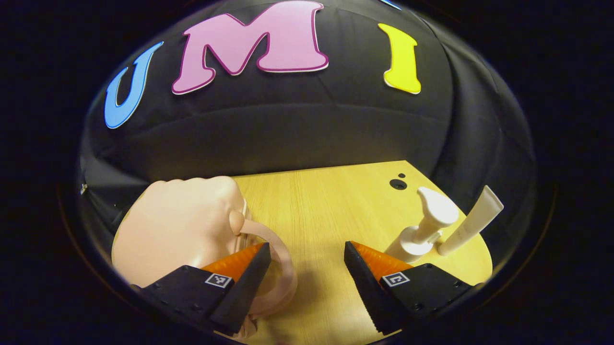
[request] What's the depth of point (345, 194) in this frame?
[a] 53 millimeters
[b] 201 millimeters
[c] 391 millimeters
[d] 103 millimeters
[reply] [c]
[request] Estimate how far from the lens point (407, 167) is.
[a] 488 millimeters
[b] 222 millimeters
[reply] [a]
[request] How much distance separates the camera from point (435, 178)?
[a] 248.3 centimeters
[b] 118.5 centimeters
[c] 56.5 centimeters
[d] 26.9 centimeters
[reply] [c]
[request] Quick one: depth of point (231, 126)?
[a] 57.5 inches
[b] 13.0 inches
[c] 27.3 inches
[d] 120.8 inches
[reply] [b]
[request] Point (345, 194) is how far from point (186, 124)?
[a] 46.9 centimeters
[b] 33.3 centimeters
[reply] [a]
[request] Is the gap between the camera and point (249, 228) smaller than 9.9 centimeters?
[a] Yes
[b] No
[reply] [b]
